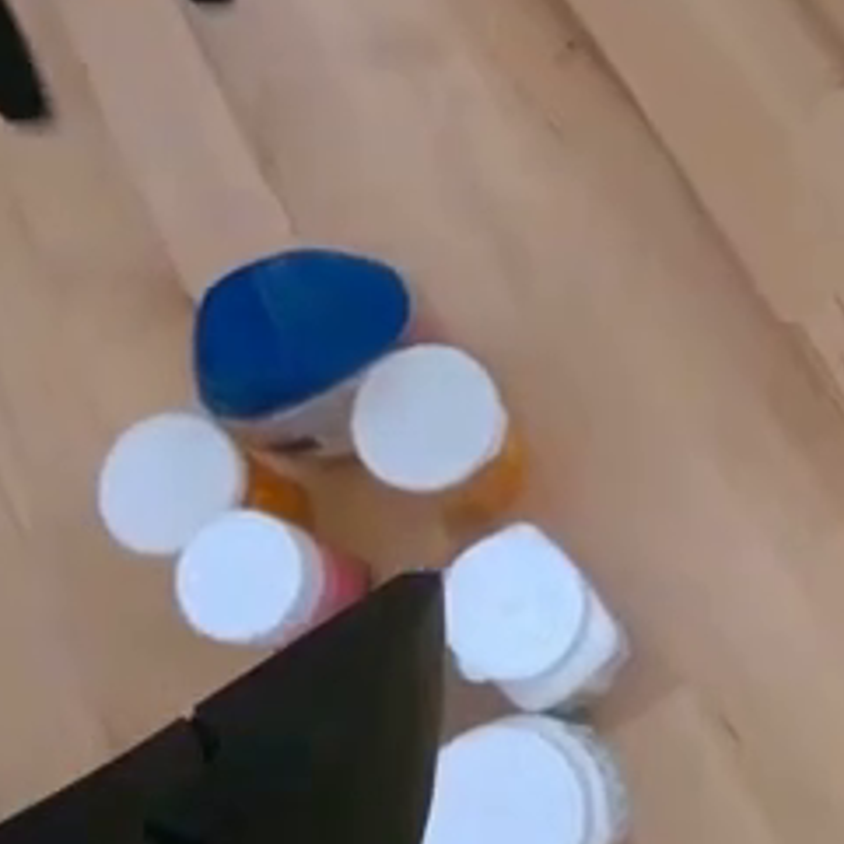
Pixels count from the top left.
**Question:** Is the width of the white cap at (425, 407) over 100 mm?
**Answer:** no

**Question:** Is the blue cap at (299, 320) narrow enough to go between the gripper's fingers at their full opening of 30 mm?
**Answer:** no

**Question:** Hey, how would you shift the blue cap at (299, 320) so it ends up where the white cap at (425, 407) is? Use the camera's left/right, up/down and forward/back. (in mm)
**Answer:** right by 37, down by 26, forward by 4

